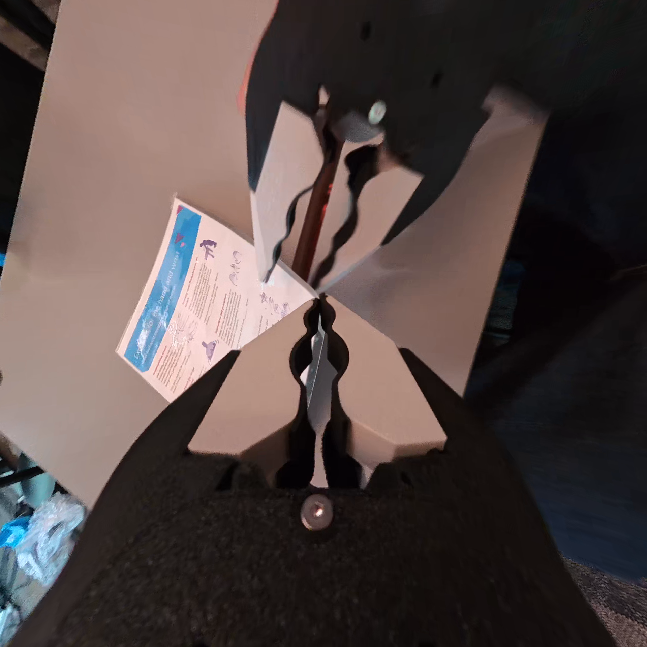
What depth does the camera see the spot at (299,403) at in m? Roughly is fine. 0.08
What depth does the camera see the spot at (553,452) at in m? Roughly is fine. 0.26
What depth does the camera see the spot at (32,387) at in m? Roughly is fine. 0.43
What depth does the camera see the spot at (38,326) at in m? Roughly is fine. 0.44
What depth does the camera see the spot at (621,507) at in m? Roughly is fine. 0.24
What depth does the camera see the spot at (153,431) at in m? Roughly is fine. 0.07
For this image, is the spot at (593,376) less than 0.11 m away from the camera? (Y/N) N
